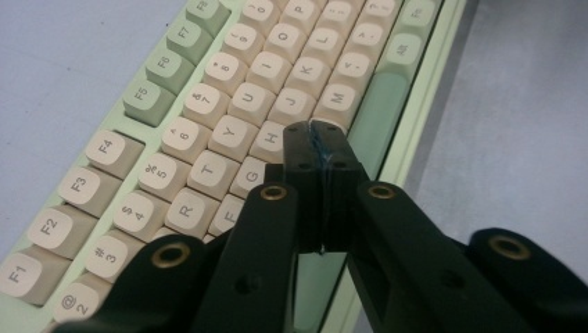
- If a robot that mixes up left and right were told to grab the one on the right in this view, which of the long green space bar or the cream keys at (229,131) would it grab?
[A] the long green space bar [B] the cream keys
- [B]
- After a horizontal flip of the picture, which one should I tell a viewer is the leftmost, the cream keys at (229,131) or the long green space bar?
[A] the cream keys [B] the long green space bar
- [B]
